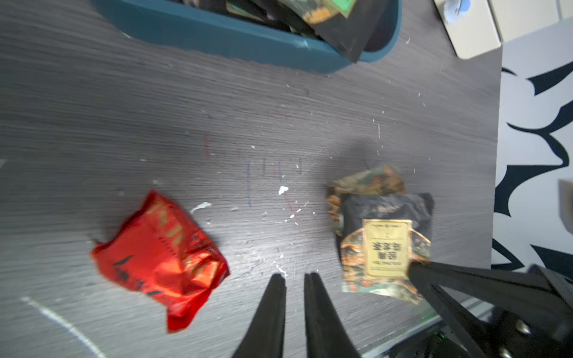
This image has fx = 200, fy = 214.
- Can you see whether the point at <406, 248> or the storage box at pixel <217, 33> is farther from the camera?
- The point at <406, 248> is the farther one.
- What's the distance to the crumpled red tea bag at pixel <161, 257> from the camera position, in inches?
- About 5.1 in from the camera.
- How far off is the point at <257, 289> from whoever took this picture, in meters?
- I'd estimate 0.192 m.
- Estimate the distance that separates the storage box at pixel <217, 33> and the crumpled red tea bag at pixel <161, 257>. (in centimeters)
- It's about 13.9 cm.
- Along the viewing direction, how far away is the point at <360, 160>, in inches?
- The point at <360, 160> sits about 9.8 in away.
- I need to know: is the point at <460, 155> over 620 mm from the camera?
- no
